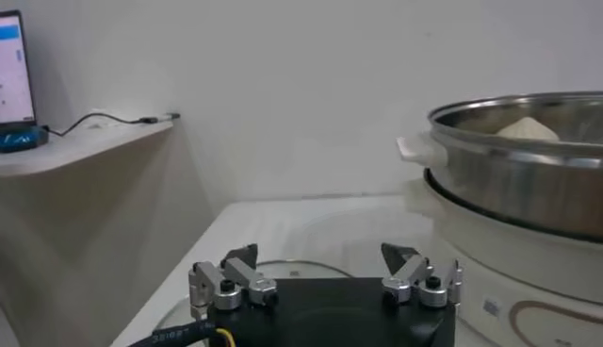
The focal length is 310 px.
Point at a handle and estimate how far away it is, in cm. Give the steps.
Location: (421, 151)
Endpoints: (399, 149), (445, 149)
Size in pixels = 445 - 399 = 46 px
True size ≈ 4.7 cm
Distance = focal length × true size / size in pixels = 310 × 4.7 / 46 = 31.7 cm
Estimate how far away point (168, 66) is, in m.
0.66
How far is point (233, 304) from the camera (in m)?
0.15
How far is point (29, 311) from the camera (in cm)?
93.8
